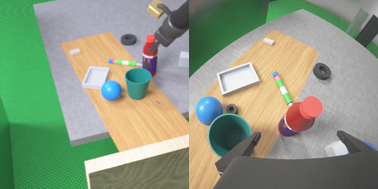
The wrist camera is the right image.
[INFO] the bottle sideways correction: right 0.003 m
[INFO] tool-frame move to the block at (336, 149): right 0.099 m; down 0.097 m; forward 0.097 m
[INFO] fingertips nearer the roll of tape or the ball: the ball
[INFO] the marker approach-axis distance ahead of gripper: 0.181 m
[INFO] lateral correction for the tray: left
